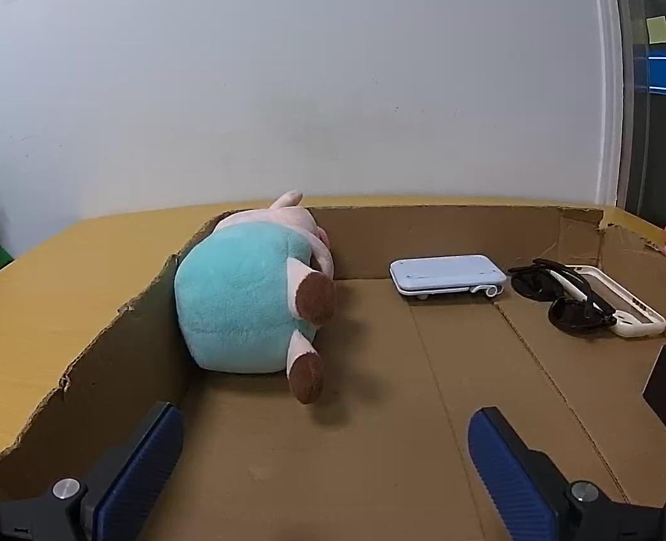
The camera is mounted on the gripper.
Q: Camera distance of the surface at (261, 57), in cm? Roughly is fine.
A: 70cm.
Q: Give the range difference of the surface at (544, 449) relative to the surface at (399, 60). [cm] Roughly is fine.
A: -53cm.
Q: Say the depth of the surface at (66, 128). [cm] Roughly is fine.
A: 71cm.
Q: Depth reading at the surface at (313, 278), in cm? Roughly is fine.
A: 20cm.
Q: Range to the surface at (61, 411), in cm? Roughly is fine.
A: 12cm.
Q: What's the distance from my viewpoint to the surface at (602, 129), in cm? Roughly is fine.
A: 76cm.
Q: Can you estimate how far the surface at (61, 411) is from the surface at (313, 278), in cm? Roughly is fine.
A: 13cm.
